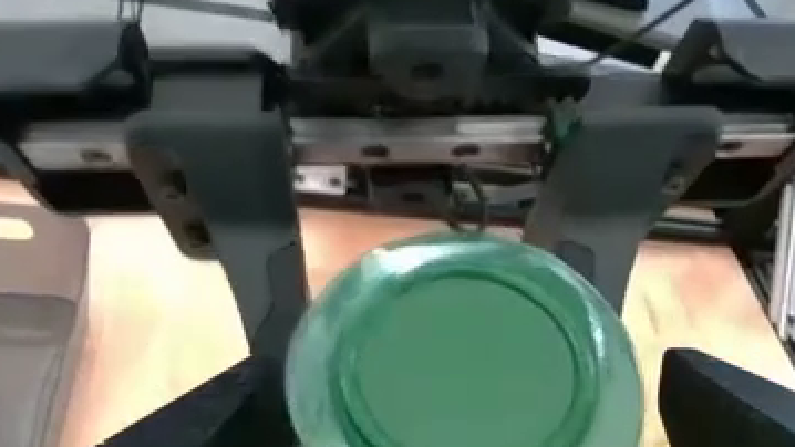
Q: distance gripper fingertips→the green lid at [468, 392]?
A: 0.02 meters away.
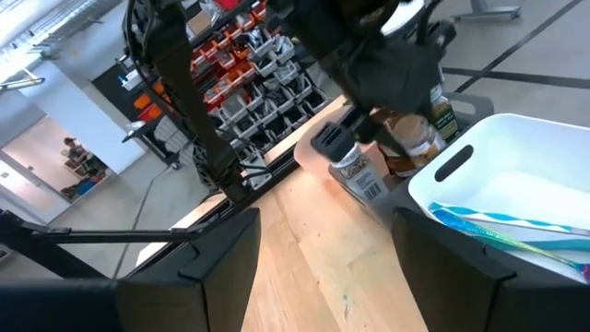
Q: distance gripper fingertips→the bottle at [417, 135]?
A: 0.26 meters away.
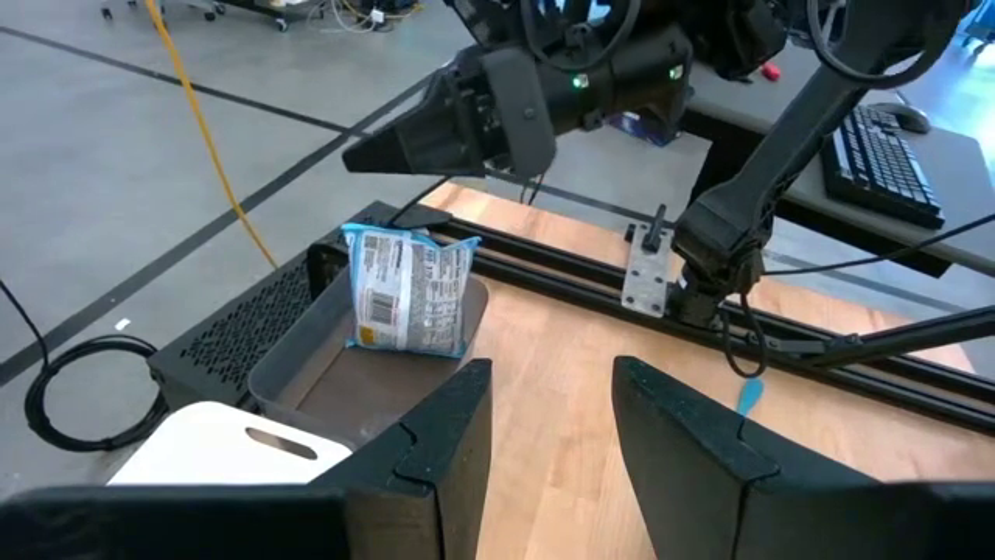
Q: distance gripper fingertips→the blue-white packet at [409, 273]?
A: 0.35 meters away.
